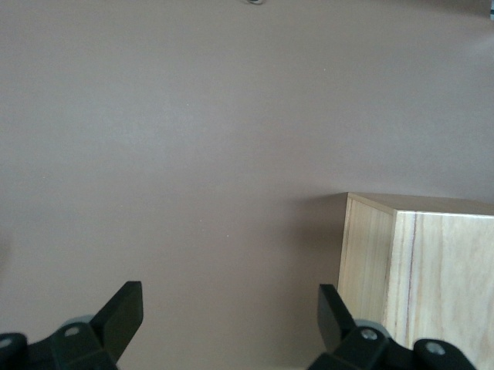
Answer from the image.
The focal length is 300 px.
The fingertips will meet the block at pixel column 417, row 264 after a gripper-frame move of 0.26m to the right, 0.07m down and 0.26m forward.
